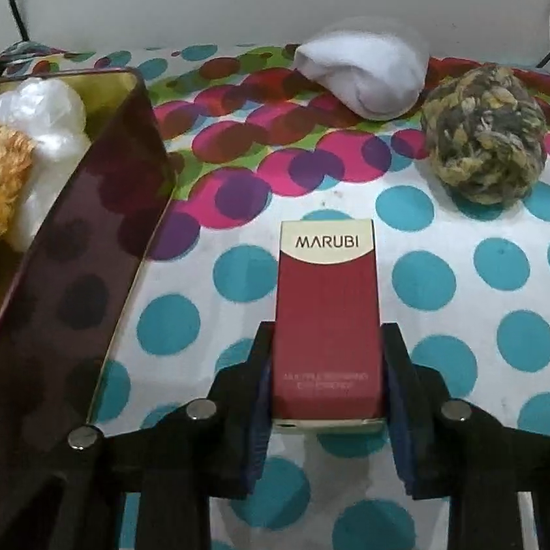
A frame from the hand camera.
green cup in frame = nope
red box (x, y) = [326, 318]
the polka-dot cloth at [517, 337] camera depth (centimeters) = 12.9
